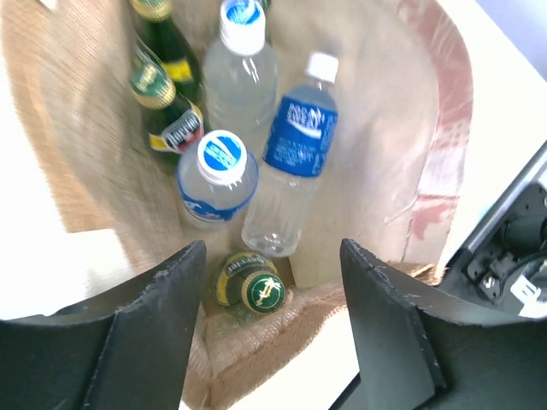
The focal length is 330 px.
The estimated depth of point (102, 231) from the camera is 15.3 cm.
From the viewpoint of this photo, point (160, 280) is 9.8 cm away.
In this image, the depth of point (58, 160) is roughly 15.4 cm.
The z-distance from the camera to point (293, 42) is 31.6 cm.
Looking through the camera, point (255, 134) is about 31.7 cm away.
